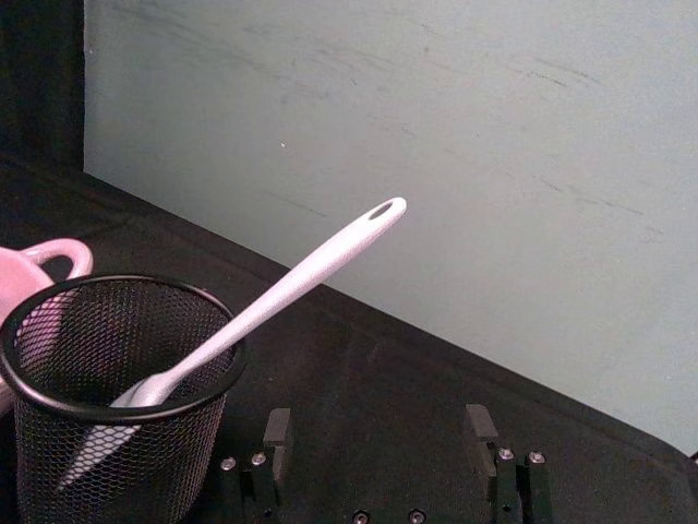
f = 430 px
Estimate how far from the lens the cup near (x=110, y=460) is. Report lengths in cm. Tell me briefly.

Relative to the camera, the cup near (x=110, y=460) sits at a depth of 17.0 centimetres.

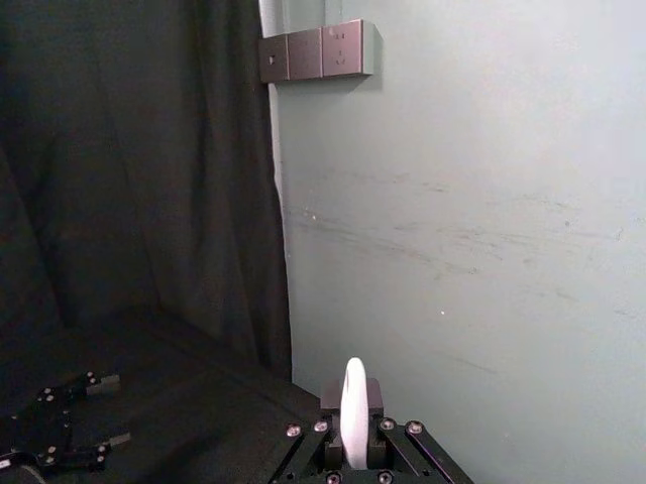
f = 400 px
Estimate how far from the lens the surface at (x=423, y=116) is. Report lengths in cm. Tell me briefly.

Relative to the camera, the surface at (x=423, y=116) sits at a depth of 69.7 centimetres.

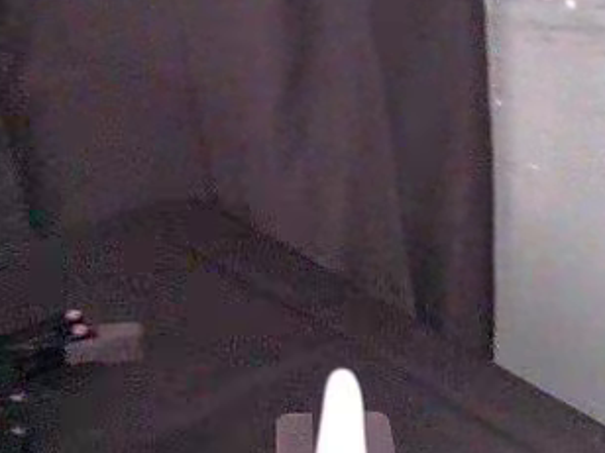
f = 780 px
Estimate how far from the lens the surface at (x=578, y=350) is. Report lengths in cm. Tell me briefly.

Relative to the camera, the surface at (x=578, y=350) sits at a depth of 87.5 centimetres.

